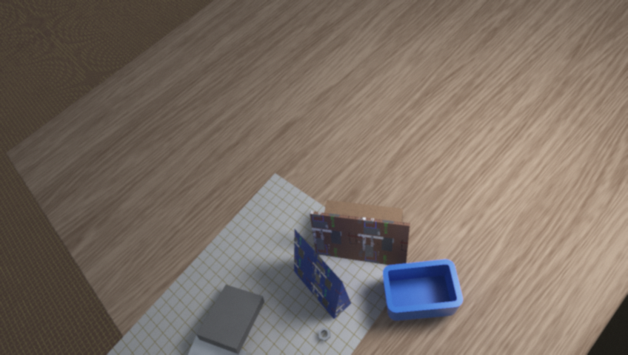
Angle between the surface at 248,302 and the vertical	73°
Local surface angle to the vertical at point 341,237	19°
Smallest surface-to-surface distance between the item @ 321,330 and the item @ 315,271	1.7cm
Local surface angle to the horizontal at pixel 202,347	0°
